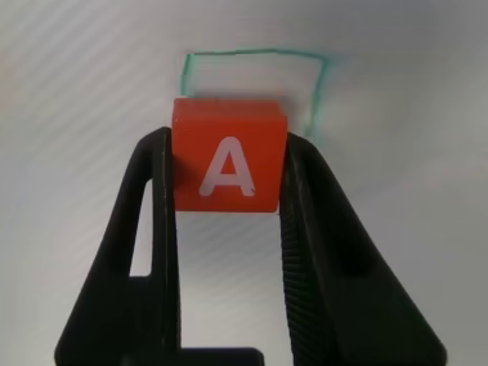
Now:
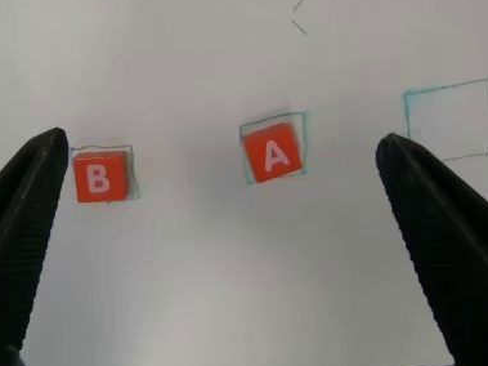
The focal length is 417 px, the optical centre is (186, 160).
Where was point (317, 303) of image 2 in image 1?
hidden
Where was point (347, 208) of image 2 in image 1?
hidden
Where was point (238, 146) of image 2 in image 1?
[177, 94]
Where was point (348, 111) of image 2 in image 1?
[417, 74]
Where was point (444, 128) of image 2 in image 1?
out of view
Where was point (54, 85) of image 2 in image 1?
out of view
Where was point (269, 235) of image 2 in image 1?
[203, 256]
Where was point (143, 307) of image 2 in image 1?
out of view
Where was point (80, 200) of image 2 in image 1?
out of view
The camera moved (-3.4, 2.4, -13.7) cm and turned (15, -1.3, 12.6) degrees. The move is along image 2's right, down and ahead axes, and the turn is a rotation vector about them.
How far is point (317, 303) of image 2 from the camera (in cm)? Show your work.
Same point in image 1: hidden, so can't triangulate
Depth ≈ 29.3 cm
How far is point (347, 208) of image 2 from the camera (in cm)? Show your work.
Same point in image 1: hidden, so can't triangulate
Depth ≈ 27.8 cm
